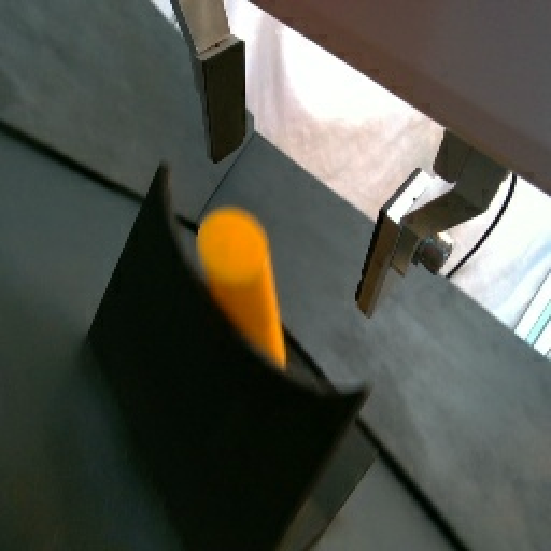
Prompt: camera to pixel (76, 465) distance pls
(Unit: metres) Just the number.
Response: 0.115

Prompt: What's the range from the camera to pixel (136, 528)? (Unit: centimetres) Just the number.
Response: 11.2

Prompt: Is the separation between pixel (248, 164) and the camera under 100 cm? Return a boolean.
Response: True

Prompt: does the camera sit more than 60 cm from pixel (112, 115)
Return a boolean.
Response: False

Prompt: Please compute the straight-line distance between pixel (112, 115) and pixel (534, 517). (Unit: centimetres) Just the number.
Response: 48.2

